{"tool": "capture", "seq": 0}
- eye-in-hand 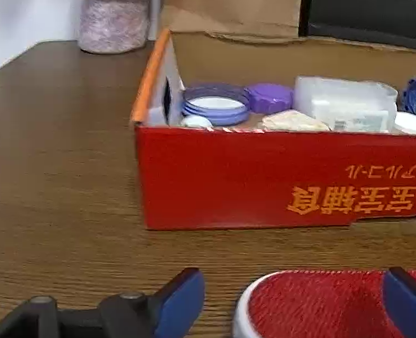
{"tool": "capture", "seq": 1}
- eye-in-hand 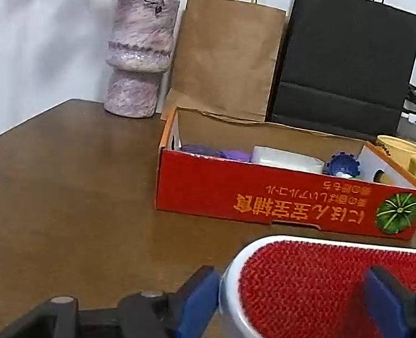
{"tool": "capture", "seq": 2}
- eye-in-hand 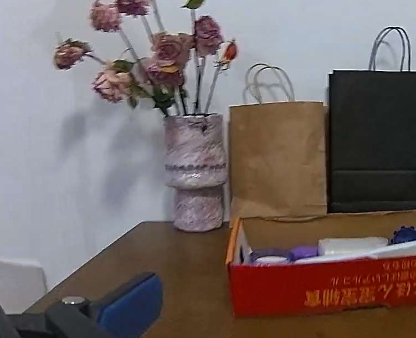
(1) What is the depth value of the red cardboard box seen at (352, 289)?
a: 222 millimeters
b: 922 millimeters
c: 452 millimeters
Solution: c
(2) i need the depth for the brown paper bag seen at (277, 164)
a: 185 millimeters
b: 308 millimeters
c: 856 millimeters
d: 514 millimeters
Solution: c
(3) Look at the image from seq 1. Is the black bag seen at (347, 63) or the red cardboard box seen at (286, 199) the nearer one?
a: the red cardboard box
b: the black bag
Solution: a
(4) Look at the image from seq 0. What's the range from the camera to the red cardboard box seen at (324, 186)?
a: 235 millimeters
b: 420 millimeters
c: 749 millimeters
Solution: a
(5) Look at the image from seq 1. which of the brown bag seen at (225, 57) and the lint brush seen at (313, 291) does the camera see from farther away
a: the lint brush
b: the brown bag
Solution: b
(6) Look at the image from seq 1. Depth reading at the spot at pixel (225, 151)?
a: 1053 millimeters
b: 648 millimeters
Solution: b
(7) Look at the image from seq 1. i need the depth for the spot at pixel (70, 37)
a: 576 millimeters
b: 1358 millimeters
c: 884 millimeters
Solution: c
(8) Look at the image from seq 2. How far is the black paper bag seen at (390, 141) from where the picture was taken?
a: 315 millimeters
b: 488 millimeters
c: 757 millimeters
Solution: c
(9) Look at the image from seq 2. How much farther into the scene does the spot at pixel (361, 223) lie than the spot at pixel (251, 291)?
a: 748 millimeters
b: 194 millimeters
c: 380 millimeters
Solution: b
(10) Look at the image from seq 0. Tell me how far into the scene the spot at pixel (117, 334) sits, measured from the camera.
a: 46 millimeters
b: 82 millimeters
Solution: b
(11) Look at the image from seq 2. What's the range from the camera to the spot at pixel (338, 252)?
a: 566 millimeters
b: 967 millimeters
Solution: a
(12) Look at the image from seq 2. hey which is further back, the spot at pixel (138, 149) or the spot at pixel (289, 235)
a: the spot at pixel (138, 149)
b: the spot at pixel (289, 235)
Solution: a
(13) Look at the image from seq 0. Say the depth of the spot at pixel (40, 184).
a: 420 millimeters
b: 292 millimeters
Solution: b
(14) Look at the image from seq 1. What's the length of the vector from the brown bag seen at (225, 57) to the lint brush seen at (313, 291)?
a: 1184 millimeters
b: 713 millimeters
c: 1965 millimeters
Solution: b
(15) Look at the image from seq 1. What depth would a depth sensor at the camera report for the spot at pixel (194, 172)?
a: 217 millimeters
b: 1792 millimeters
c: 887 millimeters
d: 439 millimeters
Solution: d
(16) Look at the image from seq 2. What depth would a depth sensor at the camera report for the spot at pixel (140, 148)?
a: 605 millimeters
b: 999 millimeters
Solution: b
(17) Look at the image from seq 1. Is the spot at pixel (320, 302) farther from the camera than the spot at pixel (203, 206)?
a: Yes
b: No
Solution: b
